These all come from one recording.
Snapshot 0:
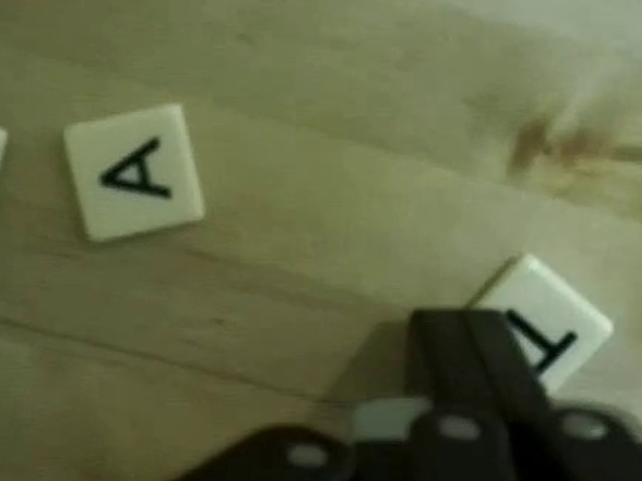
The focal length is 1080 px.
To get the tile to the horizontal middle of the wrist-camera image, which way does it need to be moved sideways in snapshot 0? right
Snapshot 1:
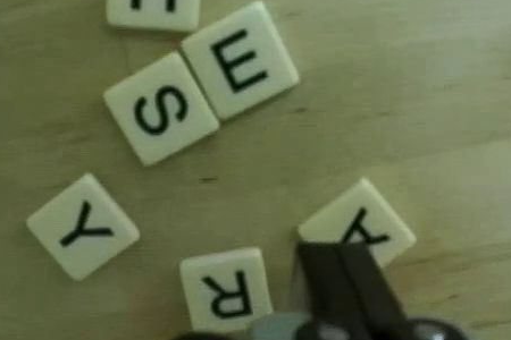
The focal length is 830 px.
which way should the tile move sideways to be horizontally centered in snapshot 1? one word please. right
